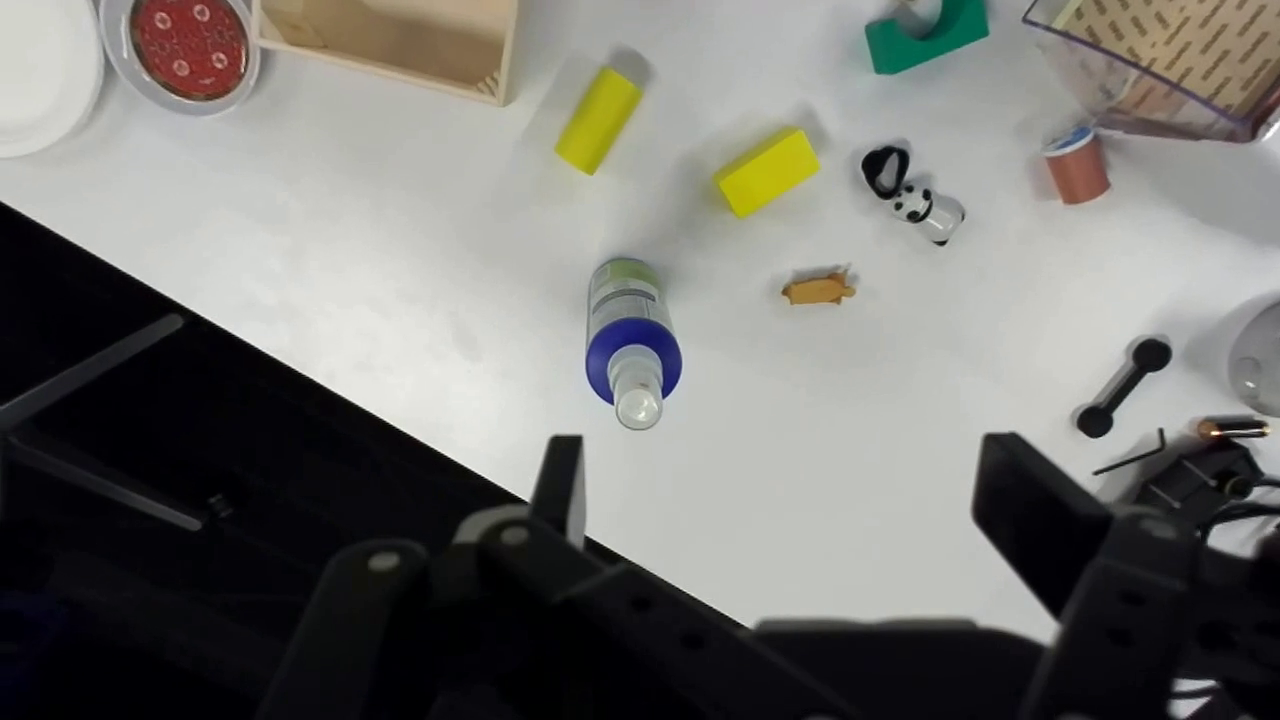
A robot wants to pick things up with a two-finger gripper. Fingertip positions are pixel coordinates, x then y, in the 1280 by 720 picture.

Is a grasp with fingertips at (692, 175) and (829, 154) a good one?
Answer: Yes

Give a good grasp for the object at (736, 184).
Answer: [[741, 134], [779, 203]]

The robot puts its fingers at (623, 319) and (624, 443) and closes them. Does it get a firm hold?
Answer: Yes

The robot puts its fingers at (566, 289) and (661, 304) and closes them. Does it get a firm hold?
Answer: No

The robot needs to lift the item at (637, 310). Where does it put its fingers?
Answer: [[581, 408], [686, 346]]

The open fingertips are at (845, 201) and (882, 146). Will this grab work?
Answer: No

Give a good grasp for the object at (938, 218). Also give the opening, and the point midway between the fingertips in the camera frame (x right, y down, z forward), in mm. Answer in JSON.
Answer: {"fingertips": [[883, 227], [934, 174]], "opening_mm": 46, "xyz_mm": [175, -110, 488]}

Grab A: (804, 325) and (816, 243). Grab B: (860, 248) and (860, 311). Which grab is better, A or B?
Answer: A

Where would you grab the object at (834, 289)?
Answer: [[815, 313], [818, 258]]

